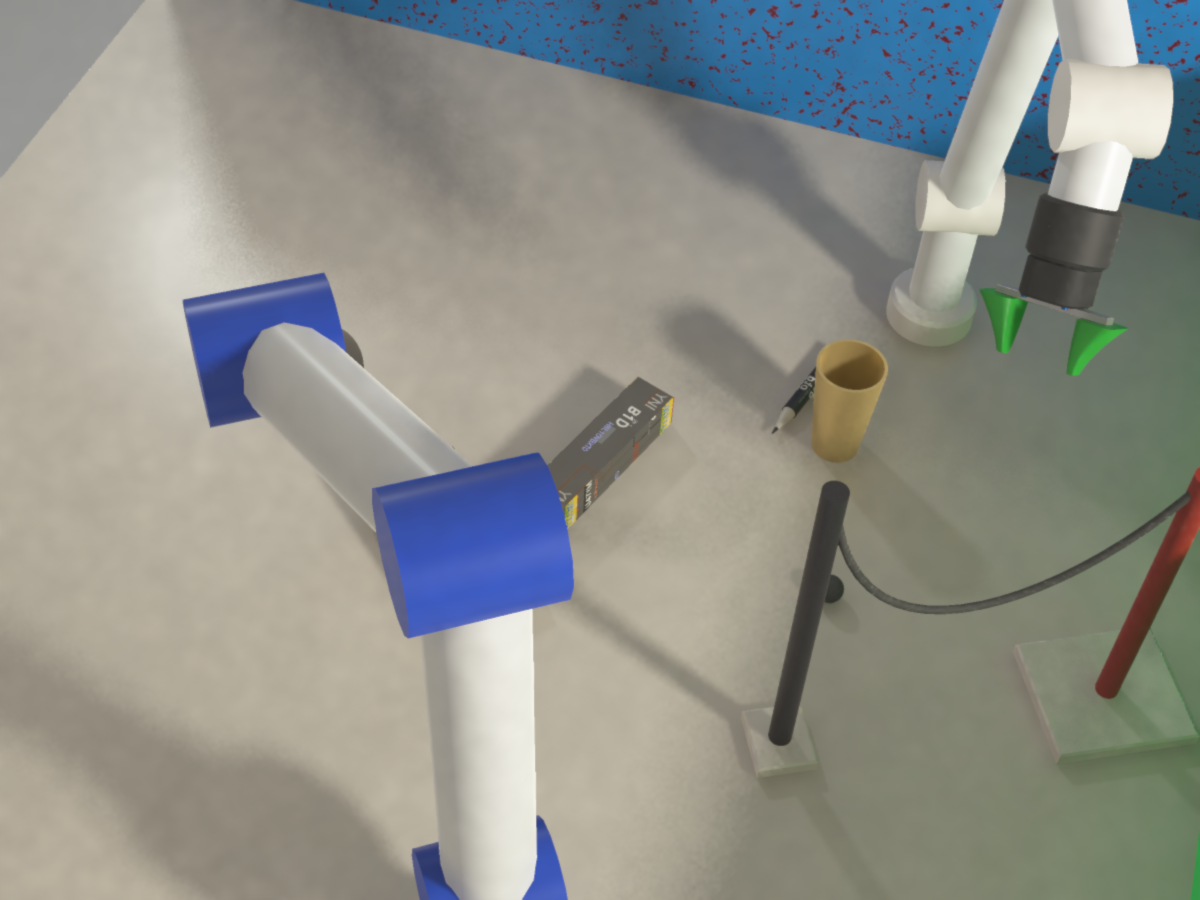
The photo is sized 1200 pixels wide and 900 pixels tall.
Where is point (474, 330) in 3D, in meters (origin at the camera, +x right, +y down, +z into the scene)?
(-0.127, -0.121, 1.837)

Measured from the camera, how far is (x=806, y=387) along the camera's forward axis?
5.857 ft

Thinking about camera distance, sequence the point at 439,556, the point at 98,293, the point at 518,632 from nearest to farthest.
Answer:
the point at 439,556 → the point at 518,632 → the point at 98,293

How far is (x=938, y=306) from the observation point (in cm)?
182.4

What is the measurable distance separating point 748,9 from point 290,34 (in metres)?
0.548

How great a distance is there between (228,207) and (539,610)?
24.21 inches

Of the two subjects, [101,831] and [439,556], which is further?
[101,831]

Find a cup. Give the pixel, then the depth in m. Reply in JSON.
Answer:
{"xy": [845, 397], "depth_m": 1.660}

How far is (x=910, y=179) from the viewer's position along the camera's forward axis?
2.008 metres

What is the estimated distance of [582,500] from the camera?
1676 millimetres

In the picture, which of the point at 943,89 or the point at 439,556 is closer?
the point at 439,556

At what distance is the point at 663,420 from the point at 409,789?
0.451 meters

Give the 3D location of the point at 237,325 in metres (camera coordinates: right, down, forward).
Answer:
(-0.234, -0.080, 1.170)

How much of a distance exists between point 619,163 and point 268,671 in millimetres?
737

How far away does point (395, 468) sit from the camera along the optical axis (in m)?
1.042

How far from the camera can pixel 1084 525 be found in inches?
67.31

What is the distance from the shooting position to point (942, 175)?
1.704 meters

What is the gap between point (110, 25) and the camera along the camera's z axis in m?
3.513
